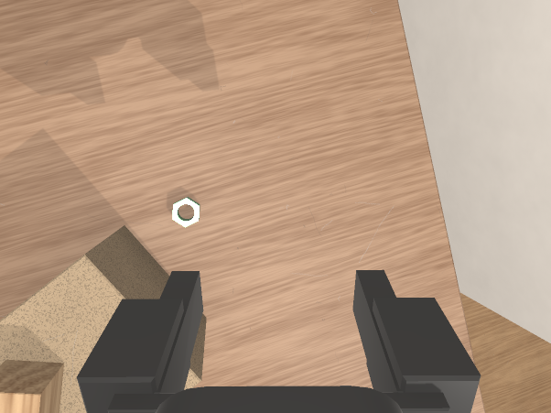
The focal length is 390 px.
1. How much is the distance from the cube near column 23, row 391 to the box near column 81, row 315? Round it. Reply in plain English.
It comes to 4 centimetres.
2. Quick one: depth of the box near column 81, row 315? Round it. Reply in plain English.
I'd estimate 21 centimetres.
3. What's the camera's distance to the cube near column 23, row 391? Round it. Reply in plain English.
Roughly 18 centimetres.
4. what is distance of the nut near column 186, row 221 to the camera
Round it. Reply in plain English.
The depth is 29 centimetres.
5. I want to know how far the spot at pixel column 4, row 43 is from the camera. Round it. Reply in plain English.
Around 27 centimetres.
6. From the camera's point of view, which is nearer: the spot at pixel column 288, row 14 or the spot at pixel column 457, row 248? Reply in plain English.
the spot at pixel column 288, row 14
